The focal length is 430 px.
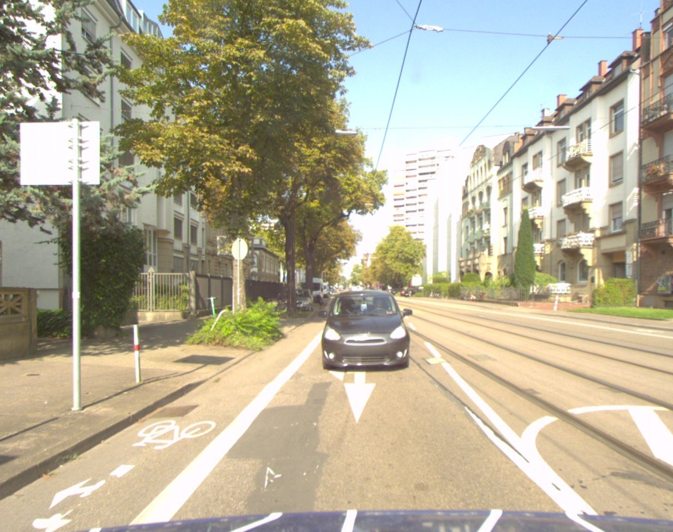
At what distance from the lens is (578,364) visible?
8.43 m

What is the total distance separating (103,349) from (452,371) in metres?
8.82

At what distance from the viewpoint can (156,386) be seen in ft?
23.8

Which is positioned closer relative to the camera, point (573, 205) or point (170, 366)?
point (170, 366)

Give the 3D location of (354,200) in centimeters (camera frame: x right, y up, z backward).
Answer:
(130, 444, -3024)

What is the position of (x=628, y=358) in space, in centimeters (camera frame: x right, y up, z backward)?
(653, -207, -914)

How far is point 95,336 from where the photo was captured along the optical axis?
11610 mm

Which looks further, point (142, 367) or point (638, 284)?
point (638, 284)

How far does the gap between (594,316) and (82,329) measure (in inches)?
892

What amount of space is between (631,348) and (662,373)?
3612 mm

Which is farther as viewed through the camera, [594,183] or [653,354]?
[594,183]

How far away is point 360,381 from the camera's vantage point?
7533mm

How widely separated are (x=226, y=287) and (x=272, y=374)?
58.0ft

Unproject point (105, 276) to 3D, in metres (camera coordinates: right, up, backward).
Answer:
(-5.99, -0.32, -11.39)

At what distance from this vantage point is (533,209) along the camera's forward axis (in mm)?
40002

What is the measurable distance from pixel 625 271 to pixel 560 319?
44.3 ft

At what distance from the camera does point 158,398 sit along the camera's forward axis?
642 centimetres

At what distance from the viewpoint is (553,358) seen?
9.20m

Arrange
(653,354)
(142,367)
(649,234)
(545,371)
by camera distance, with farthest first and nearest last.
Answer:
(649,234) → (653,354) → (142,367) → (545,371)

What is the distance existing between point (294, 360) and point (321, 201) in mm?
21140

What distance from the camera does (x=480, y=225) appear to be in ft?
190

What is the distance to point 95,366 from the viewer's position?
8803 millimetres

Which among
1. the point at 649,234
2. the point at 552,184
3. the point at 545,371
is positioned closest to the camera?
the point at 545,371
